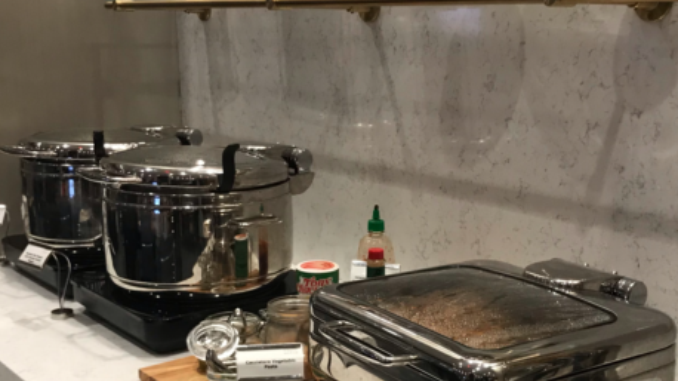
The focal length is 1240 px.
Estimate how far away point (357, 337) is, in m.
1.63
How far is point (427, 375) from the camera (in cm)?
151.6
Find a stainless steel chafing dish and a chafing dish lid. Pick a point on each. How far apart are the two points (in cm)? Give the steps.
Stainless steel chafing dish: at (496, 355), depth ≈ 148.1 cm
Chafing dish lid: at (486, 326), depth ≈ 158.1 cm
Difference across the image ≈ 2.6 cm
Depth difference = 158.1 - 148.1 = 10.0 cm
Total distance = sqrt(difference across the image^2 + depth difference^2) = sqrt(2.6^2 + 10.0^2) = 10.3 cm
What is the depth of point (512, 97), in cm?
206.6
